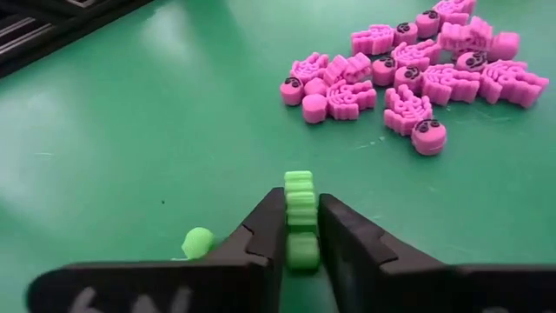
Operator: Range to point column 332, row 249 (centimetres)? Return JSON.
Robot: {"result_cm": 8.5}
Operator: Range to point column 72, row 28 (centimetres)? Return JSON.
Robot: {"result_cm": 28.0}
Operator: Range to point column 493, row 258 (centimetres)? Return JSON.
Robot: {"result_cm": 9.2}
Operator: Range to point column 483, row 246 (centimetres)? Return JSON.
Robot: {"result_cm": 9.5}
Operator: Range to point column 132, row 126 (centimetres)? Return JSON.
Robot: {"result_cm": 17.2}
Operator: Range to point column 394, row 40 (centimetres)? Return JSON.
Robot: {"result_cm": 15.7}
